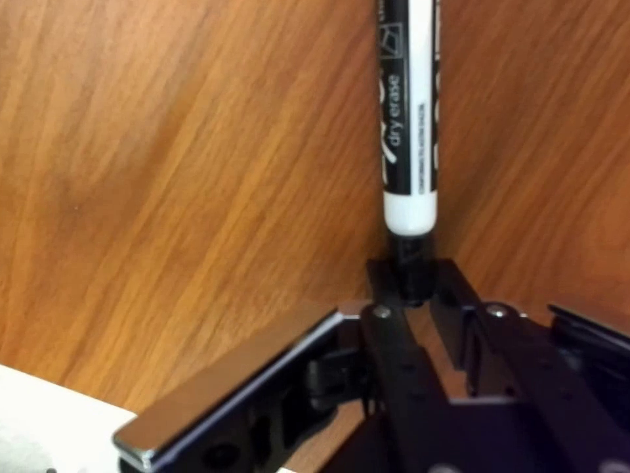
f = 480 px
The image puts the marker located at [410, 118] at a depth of fourteen centimetres.
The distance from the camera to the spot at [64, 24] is fifteen centimetres.
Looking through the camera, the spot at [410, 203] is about fifteen centimetres away.
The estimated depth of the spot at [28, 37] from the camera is fifteen centimetres.
